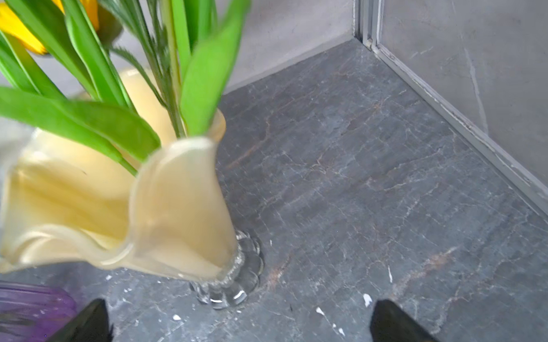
For this image, determine the depth of the spot at (46, 130).
Its depth is about 16.0 centimeters.

Camera distance of the spot at (447, 46)?
That's 39.8 centimeters.

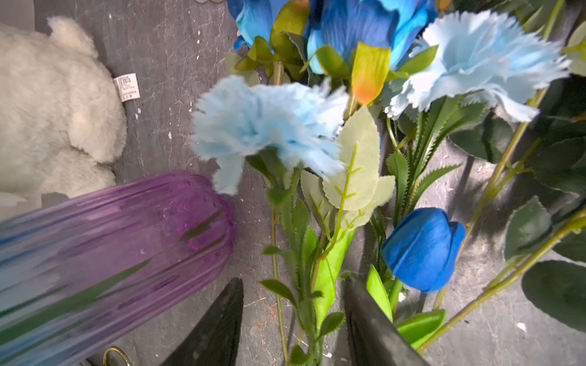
For this image, determine the depth of the white plush toy at (57, 111).
Its depth is about 18.7 centimeters.

Camera distance of the spot at (374, 317)?
That's 6.9 centimeters.

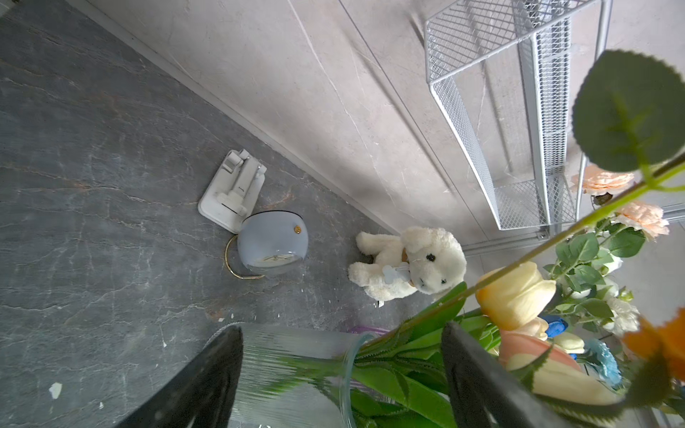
For this image, determine the depth of the round clock at (273, 242).
Its depth is about 28.0 centimeters.

Camera distance of the plush dog at (411, 264)?
That's 46.4 centimeters.

